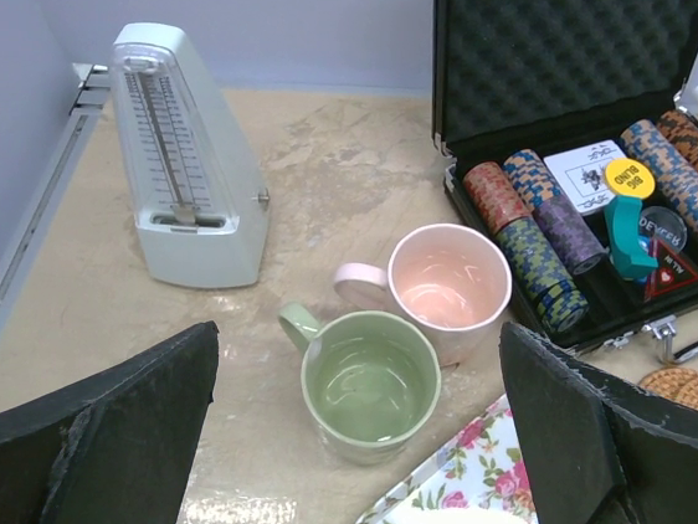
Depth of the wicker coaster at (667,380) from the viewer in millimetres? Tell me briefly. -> Roughly 397 millimeters.
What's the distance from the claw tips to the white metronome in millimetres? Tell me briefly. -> About 252 millimeters straight-line.
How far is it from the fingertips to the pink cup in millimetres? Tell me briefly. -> approx 272 millimeters
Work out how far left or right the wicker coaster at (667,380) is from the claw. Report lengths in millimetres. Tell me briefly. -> Close to 243 millimeters right.
